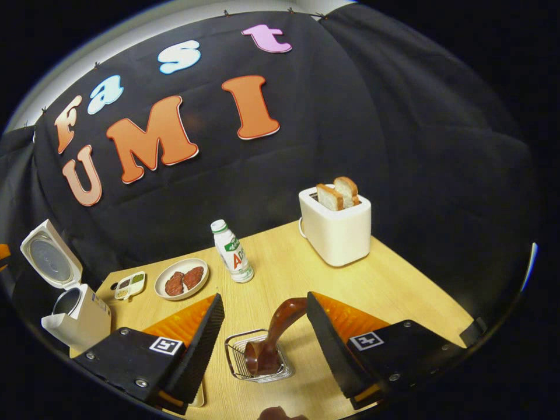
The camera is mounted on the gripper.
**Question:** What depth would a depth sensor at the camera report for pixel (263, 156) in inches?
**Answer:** Roughly 26.1 inches

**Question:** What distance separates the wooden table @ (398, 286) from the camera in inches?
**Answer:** Roughly 11.9 inches

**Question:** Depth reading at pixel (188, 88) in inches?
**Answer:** Roughly 19.8 inches

